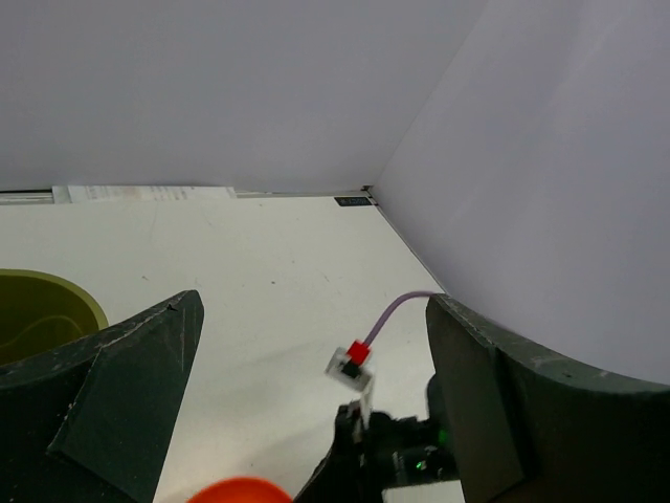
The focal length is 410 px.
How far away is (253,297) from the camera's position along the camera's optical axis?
26.40 inches

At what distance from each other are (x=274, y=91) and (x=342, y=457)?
0.612 meters

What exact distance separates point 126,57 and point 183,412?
0.489 metres

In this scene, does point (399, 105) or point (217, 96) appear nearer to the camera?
point (217, 96)

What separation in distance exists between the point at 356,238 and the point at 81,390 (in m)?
0.834

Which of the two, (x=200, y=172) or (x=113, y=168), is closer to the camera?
(x=113, y=168)

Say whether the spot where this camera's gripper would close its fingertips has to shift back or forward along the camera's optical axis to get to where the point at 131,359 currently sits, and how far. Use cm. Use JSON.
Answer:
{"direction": "back", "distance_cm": 5.2}

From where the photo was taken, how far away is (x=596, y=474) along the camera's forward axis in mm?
59

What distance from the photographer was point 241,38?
63.4 centimetres

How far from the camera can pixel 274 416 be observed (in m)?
0.545

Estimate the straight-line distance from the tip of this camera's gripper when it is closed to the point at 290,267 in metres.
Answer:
0.608

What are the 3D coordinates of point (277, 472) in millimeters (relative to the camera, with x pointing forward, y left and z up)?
(497, 60, -264)

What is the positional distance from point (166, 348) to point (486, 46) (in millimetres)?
922

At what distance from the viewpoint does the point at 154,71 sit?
609 mm

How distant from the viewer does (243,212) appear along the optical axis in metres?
0.806

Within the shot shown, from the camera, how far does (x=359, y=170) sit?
1036 mm

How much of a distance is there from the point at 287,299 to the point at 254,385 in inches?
6.74

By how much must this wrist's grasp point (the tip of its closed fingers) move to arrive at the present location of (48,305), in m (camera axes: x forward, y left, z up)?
(0.234, 0.257, -0.030)

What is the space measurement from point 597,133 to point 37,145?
0.903 m

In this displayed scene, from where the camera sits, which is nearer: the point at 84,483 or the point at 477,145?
the point at 84,483

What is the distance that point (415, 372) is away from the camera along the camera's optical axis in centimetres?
70.1

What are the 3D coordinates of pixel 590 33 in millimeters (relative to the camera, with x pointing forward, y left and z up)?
(689, -448, 377)

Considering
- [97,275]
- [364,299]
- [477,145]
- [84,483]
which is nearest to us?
[84,483]

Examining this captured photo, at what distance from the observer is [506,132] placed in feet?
2.692

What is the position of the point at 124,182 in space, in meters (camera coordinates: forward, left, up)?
(0.730, 0.363, 0.130)

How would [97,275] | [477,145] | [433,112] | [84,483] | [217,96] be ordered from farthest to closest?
[433,112] > [477,145] > [217,96] > [97,275] > [84,483]

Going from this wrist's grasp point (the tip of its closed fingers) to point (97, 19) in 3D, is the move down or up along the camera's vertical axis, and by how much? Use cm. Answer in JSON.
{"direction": "up", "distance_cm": 32.0}
